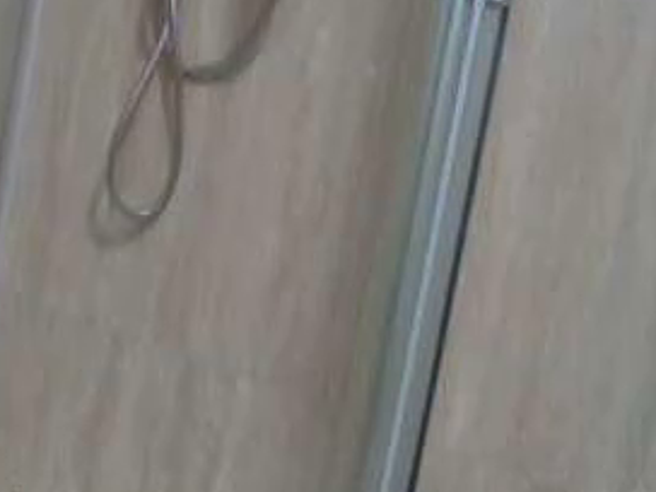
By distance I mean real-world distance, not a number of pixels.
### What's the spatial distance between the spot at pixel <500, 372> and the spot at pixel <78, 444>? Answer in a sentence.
I'd say 71cm.

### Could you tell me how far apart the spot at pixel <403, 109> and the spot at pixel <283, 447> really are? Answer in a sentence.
It comes to 47cm.

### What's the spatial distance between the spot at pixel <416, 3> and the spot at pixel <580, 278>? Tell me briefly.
About 43cm apart.

